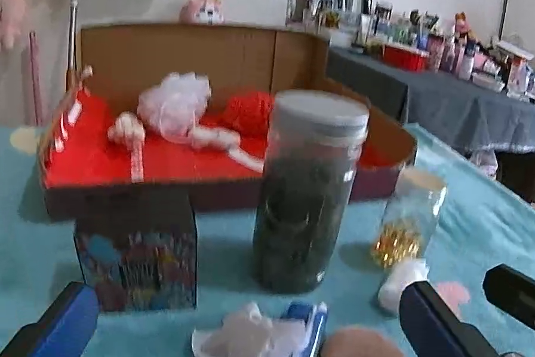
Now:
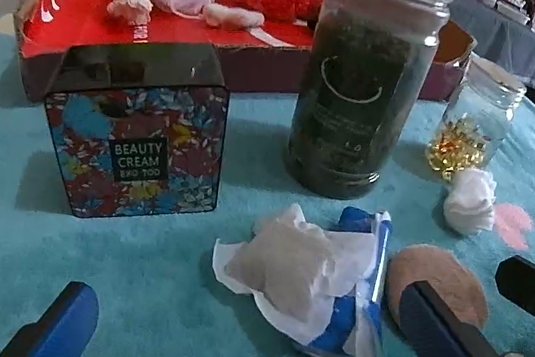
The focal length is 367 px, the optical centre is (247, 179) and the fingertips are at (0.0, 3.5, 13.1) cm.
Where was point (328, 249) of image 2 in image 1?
[270, 333]
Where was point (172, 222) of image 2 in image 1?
[164, 316]
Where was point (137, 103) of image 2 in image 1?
[136, 240]
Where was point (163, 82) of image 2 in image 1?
[153, 229]
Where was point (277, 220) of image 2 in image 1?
[238, 314]
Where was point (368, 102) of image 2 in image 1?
[301, 227]
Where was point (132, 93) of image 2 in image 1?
[132, 235]
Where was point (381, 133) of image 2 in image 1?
[316, 247]
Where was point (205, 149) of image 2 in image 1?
[184, 268]
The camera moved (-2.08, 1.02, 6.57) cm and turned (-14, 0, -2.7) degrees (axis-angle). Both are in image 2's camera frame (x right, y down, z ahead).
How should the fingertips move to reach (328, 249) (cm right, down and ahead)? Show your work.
Match in image 1: (270, 333)
Lens distortion: small
Corrected for the turn = (270, 333) rotated by (14, 0, 2.7) degrees = (264, 236)
Shift in x = 264 - 328 = -64 px
Pixels from centre = 264 - 247 = 17 px
Depth = (focal length * move right - pixels from centre * move ahead) / shift = (367 * (-2.08) - 17 * 6.57) / (-64) = (-763.36 - 111.69) / (-64) = -875.05 / (-64) = 13.7 cm
Right of the camera = (x - centre x) * depth / focal length = (328 - 247) * 13.7 / 367 = 3.0 cm
Down from the camera = (y - centre y) * depth / focal length = (249 - 179) * 13.7 / 367 = 2.6 cm
From the fingertips = (right, down, depth) - fingertips = (3.0, 2.6, 13.7) - (0.0, 3.5, 13.1) = (3.0, -0.9, 0.6) cm
Would closing now pinch that exact spot? maybe
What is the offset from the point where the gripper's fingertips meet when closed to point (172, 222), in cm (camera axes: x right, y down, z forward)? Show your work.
Match in image 1: (164, 316)
Lens distortion: too large to triangulate
Depth ~ 16.2 cm
Right of the camera = (x - centre x) * depth / focal length = (172 - 247) * 16.2 / 367 = -3.3 cm
Down from the camera = (y - centre y) * depth / focal length = (222 - 179) * 16.2 / 367 = 1.9 cm
From the fingertips = (right, down, depth) - fingertips = (-3.3, 1.9, 16.2) - (0.0, 3.5, 13.1) = (-3.3, -1.6, 3.1) cm
Would closing now pinch that exact spot? no
